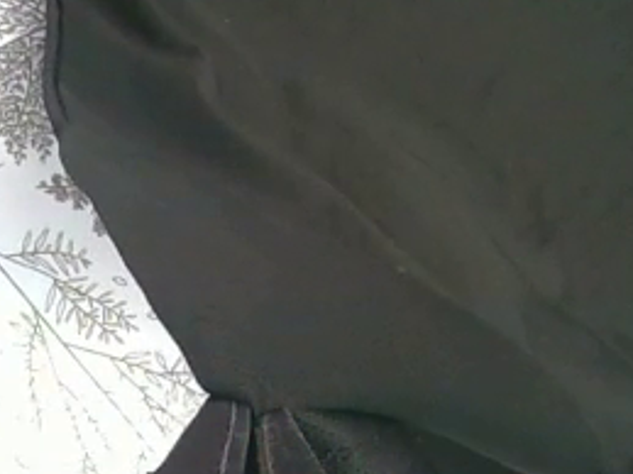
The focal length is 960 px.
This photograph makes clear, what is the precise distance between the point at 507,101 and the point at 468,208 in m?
0.04

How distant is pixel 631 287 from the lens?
1.201 feet

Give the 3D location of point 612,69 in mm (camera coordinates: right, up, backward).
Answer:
(105, 59, -352)

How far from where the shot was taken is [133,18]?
30.5cm

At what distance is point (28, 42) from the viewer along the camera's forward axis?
0.30 m

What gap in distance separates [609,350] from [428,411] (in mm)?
78

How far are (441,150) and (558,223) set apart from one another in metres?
0.05

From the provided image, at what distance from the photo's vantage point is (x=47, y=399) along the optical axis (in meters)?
0.32

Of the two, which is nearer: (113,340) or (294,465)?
(294,465)

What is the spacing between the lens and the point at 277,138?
319mm

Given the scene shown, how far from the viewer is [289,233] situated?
1.061 feet

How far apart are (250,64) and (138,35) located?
0.04 meters

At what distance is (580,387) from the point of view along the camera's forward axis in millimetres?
354

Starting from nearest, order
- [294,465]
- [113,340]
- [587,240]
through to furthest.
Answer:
[294,465] → [113,340] → [587,240]

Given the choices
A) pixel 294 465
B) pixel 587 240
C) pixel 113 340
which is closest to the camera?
pixel 294 465

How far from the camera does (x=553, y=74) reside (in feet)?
1.14

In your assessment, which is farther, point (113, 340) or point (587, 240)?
point (587, 240)

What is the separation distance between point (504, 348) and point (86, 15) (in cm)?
18.2

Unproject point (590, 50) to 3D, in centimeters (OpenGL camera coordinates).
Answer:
(9.6, 6.5, -34.9)

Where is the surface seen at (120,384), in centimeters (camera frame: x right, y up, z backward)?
(-6.8, -5.1, -32.6)

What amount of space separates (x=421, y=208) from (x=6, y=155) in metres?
0.14

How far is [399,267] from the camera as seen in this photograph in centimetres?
33.2

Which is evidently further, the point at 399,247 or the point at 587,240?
the point at 587,240
